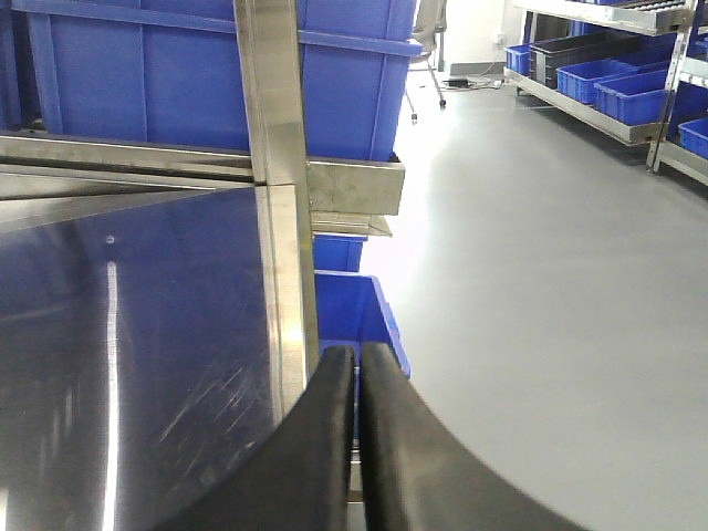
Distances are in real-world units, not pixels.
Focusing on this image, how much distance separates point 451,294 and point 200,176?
130.2 cm

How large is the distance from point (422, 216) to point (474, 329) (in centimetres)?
84.0

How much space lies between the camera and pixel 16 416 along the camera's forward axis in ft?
1.032

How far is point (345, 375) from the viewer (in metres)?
0.100

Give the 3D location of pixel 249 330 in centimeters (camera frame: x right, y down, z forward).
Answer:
(-7.5, 5.8, 39.0)

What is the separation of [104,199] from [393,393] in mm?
599

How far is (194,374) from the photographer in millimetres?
348

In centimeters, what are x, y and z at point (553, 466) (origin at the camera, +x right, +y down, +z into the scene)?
(43.0, 47.4, 120.6)

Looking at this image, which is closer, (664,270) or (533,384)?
(533,384)

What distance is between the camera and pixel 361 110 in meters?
0.719

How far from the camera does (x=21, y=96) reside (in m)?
0.707

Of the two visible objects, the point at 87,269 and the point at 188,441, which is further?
the point at 87,269

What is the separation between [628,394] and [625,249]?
85.6 cm

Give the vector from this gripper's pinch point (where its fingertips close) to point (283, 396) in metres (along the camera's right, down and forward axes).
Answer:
(-0.043, 0.059, 0.210)

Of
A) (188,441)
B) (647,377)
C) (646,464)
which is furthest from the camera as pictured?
(647,377)

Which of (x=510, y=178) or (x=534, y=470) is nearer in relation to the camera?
(x=534, y=470)

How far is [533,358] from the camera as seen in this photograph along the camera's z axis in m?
1.533

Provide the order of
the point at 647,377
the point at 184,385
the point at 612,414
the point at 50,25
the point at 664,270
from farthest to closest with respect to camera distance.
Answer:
1. the point at 664,270
2. the point at 647,377
3. the point at 612,414
4. the point at 50,25
5. the point at 184,385

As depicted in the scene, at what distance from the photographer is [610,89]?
9.635 feet

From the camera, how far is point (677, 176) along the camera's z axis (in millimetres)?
2765

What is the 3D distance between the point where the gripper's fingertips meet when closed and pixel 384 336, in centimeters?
99.4

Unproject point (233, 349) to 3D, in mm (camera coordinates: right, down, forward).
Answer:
(-82, 68, 371)

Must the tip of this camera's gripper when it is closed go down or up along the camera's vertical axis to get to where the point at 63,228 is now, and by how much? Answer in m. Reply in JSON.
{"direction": "up", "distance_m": 0.050}

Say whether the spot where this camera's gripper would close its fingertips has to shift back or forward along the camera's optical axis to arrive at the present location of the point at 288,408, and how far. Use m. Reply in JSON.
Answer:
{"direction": "forward", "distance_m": 0.200}

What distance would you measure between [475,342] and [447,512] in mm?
1602

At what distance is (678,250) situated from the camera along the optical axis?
6.849 ft

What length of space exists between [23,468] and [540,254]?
198.9 cm
